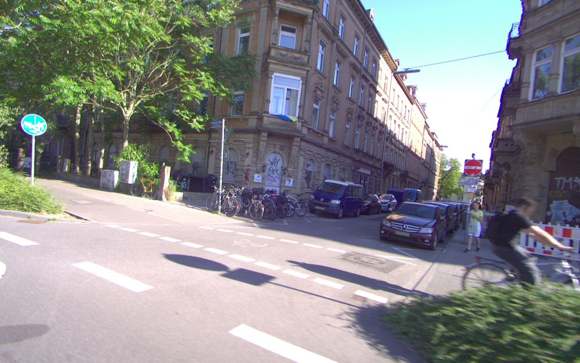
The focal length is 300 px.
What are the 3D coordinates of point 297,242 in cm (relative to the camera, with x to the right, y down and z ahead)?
(19, 158, 812)

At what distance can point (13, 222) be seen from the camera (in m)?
7.27

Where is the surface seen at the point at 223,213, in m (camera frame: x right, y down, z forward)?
(-2.75, 1.29, 12.58)

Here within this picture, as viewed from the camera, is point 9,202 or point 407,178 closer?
point 9,202

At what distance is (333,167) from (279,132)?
8.00 m

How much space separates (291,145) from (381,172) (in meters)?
20.4

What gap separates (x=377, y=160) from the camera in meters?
34.0

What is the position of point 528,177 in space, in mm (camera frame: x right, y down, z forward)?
(10388, -157, 13210)

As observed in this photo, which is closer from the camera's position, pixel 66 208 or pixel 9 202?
pixel 9 202

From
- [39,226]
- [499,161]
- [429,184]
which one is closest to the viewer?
[39,226]

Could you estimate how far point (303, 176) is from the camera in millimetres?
19971

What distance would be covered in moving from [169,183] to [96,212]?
4.61 m

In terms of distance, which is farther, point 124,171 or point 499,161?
point 499,161

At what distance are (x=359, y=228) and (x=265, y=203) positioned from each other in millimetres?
4181

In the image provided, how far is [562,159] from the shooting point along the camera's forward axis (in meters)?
12.2

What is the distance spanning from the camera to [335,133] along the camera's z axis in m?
24.1

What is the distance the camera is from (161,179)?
1378 cm

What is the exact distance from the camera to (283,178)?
19.1m

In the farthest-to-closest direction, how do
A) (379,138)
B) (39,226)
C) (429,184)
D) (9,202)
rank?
(429,184) → (379,138) → (9,202) → (39,226)

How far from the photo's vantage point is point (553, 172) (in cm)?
1247

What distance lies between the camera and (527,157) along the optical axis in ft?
46.0

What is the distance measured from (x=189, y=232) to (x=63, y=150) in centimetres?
3311

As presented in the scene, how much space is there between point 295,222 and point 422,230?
5.13 m
